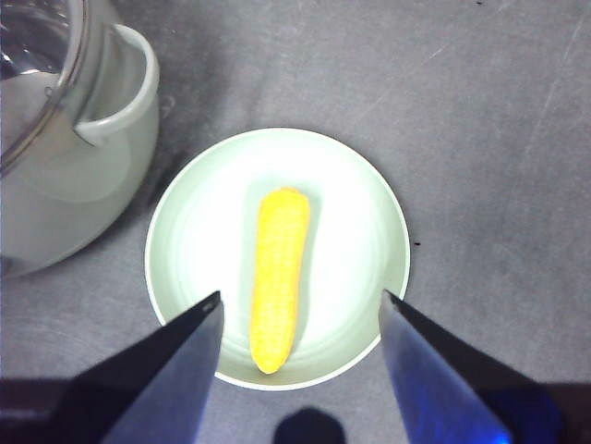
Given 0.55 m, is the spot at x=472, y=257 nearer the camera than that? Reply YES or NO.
YES
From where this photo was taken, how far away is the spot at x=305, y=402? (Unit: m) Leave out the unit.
0.309
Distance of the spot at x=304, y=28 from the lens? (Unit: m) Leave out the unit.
0.391
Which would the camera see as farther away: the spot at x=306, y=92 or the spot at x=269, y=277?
spot at x=306, y=92
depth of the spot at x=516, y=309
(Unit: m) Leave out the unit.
0.327
